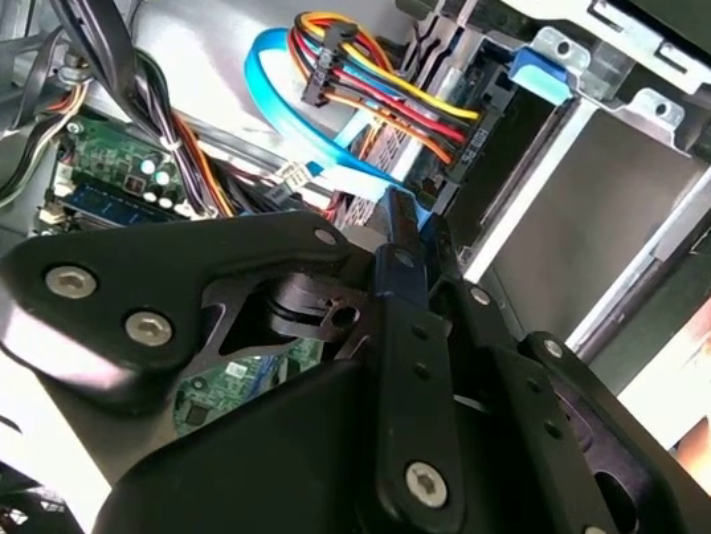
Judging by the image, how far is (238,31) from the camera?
28.3 centimetres

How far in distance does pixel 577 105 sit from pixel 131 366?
14.1 centimetres

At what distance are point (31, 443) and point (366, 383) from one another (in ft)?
0.16

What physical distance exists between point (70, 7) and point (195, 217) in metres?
0.13

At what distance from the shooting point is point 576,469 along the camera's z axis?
0.08 meters

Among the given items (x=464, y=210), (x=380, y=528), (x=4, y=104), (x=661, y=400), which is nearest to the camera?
(x=380, y=528)

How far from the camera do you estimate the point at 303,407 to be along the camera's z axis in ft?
0.26

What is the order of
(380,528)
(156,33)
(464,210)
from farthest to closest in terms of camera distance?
(156,33) > (464,210) > (380,528)

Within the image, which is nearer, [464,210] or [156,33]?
[464,210]

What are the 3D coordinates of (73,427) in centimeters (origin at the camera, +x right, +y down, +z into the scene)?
(-3.5, 2.0, 6.5)

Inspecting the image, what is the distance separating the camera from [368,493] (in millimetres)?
63

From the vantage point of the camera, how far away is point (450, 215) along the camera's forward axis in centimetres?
17.2

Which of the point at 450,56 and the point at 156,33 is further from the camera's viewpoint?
the point at 156,33

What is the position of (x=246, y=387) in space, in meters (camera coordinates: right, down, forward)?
(-0.079, 0.088, 0.384)

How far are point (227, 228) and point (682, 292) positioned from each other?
0.465 feet

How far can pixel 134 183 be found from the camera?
302 millimetres

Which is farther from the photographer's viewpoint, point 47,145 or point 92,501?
point 47,145

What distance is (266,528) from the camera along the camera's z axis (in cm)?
6.0

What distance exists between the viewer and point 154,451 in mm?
66

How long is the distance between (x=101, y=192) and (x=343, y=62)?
0.21 meters

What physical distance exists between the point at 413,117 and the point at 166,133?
130mm

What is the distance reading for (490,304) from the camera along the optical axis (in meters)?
0.12

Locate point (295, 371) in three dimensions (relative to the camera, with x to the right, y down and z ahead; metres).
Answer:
(-0.038, 0.067, 0.339)
